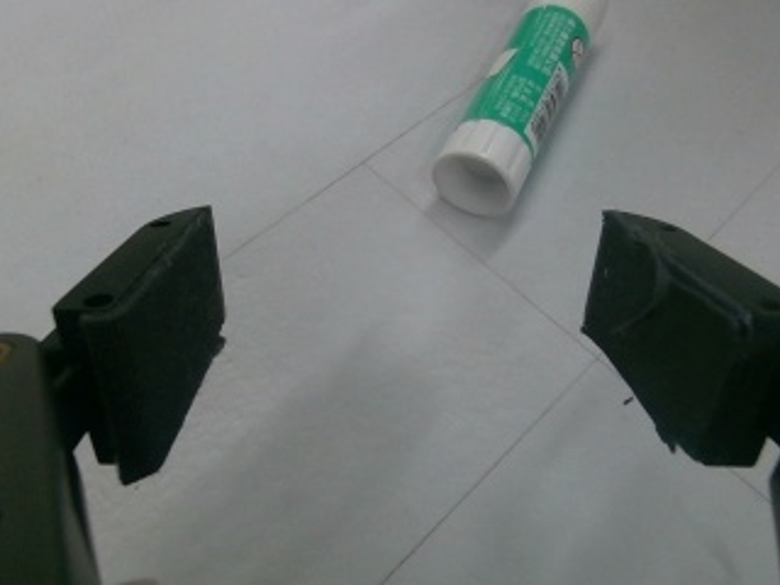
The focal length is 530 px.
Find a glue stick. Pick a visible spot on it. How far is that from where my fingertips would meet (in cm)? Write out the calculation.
Where the fingertips would meet: pixel (394, 269), depth ≈ 10.8 cm
Glue stick: pixel (483, 164), depth ≈ 14.2 cm
Ahead = object depth − fingertip depth = 14.2 − 10.8 = 3.4 cm
Right of the fingertips ≈ 2.6 cm
Down from the fingertips ≈ -3.0 cm
Distance = √(ahead² + right² + down²) = √(3.4² + 2.6² + (-3.0)²) = 5.2 cm
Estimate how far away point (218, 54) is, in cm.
20.1
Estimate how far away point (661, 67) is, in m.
0.189
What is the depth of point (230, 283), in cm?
15.2
